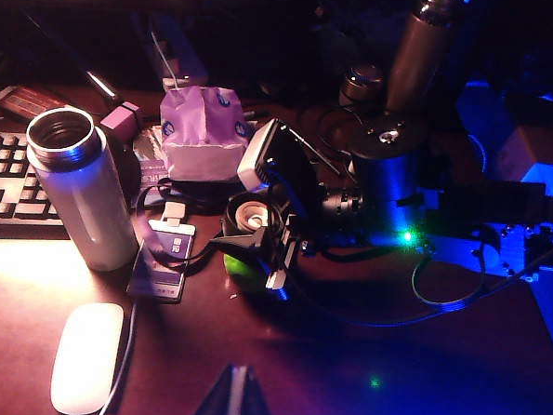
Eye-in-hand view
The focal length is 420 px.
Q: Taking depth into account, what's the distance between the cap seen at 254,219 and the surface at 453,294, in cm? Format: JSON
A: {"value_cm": 27.9}
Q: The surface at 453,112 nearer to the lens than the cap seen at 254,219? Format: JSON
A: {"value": false}
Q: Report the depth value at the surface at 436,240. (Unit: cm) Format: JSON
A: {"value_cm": 34.6}
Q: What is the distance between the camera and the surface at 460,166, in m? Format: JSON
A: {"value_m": 0.667}
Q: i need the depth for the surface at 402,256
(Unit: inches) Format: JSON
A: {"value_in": 22.0}
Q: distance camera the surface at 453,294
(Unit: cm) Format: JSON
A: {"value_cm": 53.1}
